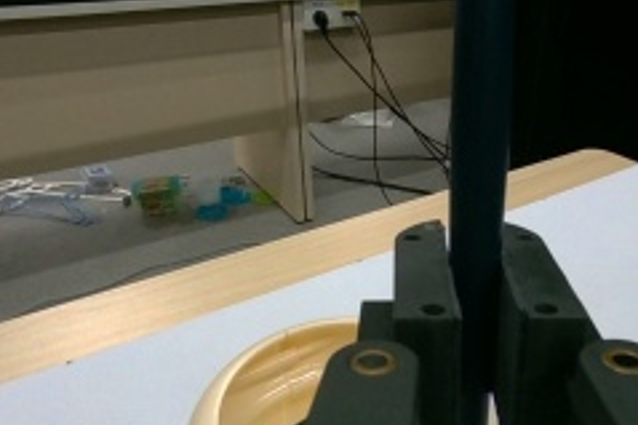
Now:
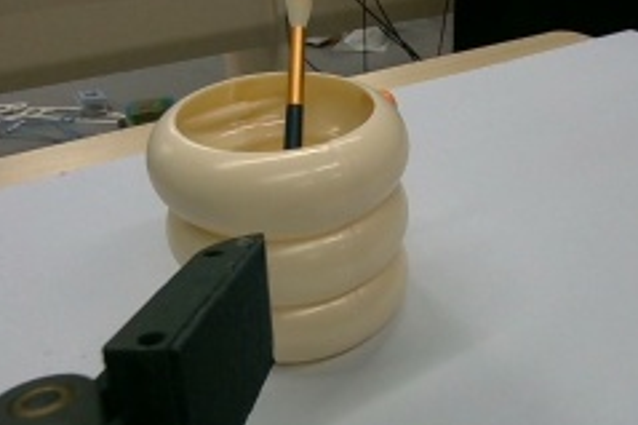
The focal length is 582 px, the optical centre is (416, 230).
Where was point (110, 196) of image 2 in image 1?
[122, 401]
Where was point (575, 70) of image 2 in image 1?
[618, 210]
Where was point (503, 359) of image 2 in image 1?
out of view
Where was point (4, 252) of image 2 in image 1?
out of view
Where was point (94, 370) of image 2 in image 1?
out of view
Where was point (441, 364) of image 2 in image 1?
out of view
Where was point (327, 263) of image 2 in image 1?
out of view
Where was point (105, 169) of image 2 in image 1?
[116, 357]
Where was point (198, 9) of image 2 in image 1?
[210, 95]
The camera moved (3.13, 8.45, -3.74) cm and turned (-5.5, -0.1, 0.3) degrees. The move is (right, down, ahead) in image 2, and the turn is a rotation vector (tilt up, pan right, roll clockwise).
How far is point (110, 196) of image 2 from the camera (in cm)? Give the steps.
Same point in image 1: (122, 401)
Lens distortion: small
Corrected for the turn = (122, 401) rotated by (5.5, 0.1, -0.3) degrees = (131, 343)
Parallax in y = 343 - 196 = 147 px
Pixels from centre = 343 - 230 = 113 px
Depth = (focal length × move down - pixels from centre × move ahead) / parallax = (582 × 8.45 - 113 × (-3.74)) / 147 = (4917.9 - (-422.62)) / 147 = 5340.52 / 147 = 36.3 cm
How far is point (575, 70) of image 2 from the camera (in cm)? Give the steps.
Same point in image 1: (618, 210)
Lens distortion: small
Corrected for the turn = (618, 210) rotated by (5.5, 0.1, -0.3) degrees = (621, 153)
Parallax in y = 153 - 70 = 83 px
Pixels from centre = 153 - 230 = -77 px
Depth = (focal length × move down - pixels from centre × move ahead) / parallax = (582 × 8.45 - (-77) × (-3.74)) / 83 = (4917.9 - 287.98) / 83 = 4629.92 / 83 = 55.8 cm
